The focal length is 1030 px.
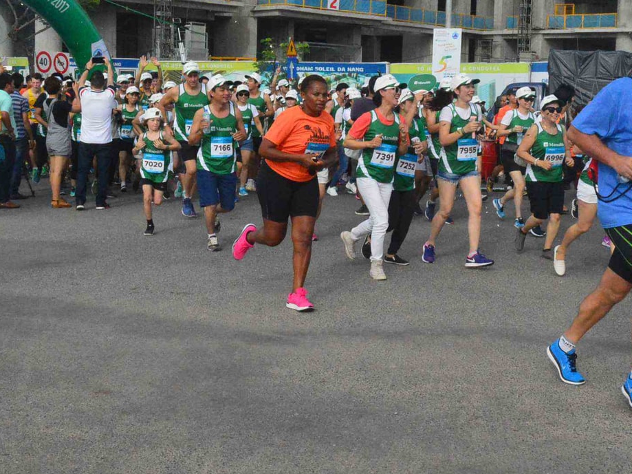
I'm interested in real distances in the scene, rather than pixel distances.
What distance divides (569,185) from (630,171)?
1505 centimetres

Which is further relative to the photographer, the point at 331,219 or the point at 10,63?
the point at 10,63

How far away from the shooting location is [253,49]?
52838mm

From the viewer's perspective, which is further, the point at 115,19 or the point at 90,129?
the point at 115,19

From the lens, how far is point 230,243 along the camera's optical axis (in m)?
11.6

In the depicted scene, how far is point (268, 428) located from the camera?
5182mm

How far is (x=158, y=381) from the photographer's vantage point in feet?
19.9

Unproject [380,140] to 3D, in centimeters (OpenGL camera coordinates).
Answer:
(60, 89, -950)

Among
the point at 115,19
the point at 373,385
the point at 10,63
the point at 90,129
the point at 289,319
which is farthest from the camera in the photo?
the point at 115,19

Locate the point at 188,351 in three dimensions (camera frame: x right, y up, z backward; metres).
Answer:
(-0.82, -0.74, -6.76)

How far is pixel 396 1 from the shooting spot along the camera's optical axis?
206 feet

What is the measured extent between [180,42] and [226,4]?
3.95 m

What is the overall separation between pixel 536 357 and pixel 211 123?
5551 millimetres

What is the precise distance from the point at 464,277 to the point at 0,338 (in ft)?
14.6

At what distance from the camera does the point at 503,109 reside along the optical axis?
14.0m

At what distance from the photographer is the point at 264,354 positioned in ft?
22.0

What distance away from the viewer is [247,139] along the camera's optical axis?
1481 cm

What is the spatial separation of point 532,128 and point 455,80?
114cm

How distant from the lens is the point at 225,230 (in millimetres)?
12532

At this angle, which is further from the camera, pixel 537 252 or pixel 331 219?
pixel 331 219

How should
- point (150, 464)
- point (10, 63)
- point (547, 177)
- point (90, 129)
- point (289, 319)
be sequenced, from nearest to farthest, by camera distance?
1. point (150, 464)
2. point (289, 319)
3. point (547, 177)
4. point (90, 129)
5. point (10, 63)

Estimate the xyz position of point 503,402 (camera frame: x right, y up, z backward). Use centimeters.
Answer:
(103, -91, -565)

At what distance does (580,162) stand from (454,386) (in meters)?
8.77
